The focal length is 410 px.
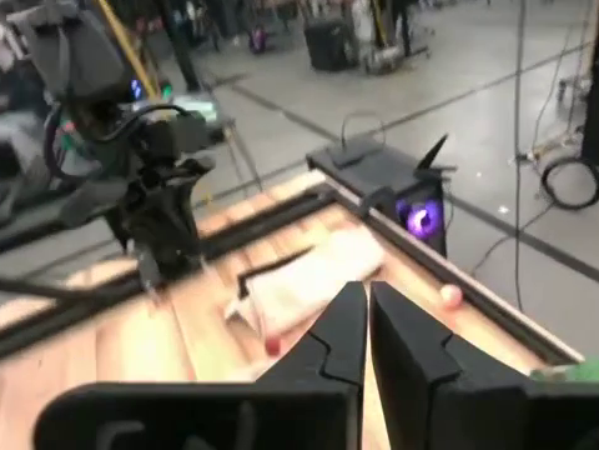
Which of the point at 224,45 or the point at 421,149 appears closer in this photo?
the point at 421,149

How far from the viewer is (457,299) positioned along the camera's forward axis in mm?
568

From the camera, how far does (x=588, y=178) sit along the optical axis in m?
2.145

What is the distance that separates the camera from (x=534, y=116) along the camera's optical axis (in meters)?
3.083

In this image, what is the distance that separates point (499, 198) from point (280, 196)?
1.765m

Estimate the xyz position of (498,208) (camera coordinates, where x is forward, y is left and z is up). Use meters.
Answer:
(2.188, -1.121, 0.095)

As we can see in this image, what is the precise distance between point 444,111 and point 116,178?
3.626 m

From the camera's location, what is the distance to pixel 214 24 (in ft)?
21.146

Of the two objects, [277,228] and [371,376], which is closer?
[371,376]

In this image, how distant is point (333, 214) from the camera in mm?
871

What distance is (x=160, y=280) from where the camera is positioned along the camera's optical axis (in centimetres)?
78.1

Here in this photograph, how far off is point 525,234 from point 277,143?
2389 millimetres

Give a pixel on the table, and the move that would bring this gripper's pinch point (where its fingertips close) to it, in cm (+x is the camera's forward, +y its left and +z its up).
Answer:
(224, 328), offset (55.4, 13.9, -14.6)

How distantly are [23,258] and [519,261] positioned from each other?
2823 millimetres

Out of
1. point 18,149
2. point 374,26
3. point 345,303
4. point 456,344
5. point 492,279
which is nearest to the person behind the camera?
point 456,344

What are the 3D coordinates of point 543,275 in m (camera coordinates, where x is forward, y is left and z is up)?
(1.697, -1.081, -0.224)

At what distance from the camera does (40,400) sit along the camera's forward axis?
628 mm

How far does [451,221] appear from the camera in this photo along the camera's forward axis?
2195 mm
